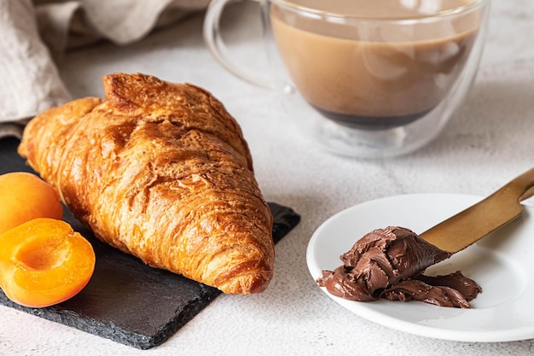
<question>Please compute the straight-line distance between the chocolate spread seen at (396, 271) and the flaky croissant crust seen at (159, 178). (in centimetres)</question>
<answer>around 11.9 cm</answer>
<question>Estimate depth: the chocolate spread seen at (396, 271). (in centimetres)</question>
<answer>around 51.1 cm</answer>
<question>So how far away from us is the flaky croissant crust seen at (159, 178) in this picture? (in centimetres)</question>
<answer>around 55.5 cm</answer>
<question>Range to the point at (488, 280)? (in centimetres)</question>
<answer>around 53.9 cm</answer>
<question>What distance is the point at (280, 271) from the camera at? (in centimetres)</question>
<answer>around 57.6 cm</answer>
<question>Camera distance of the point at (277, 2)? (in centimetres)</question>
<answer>around 67.0 cm</answer>
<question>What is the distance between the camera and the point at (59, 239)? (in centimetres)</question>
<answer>around 54.2 cm</answer>
